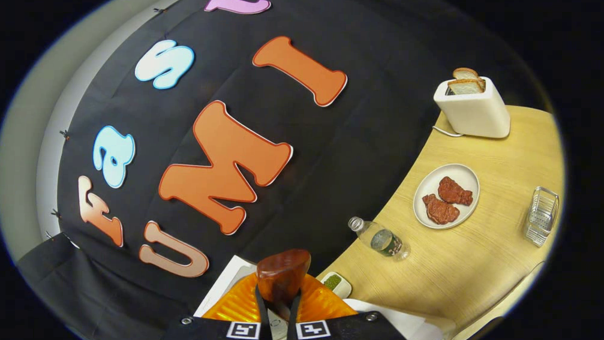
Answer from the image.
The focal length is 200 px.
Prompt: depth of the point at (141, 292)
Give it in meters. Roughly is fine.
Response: Roughly 0.48 meters.

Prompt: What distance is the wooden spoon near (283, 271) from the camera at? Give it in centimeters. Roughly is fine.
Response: It's about 9 centimeters away.

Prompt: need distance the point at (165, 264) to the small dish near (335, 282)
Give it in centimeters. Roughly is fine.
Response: Estimated: 67 centimeters.

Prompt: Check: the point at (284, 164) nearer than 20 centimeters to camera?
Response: No.

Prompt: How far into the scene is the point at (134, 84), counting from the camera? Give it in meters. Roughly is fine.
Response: Looks like 0.39 meters.

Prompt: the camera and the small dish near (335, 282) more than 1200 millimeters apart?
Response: No.

